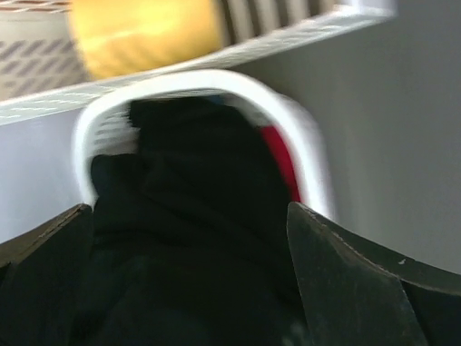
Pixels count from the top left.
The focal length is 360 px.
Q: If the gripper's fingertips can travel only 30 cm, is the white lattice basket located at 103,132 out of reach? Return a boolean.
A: false
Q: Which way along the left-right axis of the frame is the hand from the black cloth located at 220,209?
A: left
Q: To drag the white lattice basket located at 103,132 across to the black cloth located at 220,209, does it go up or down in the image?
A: down
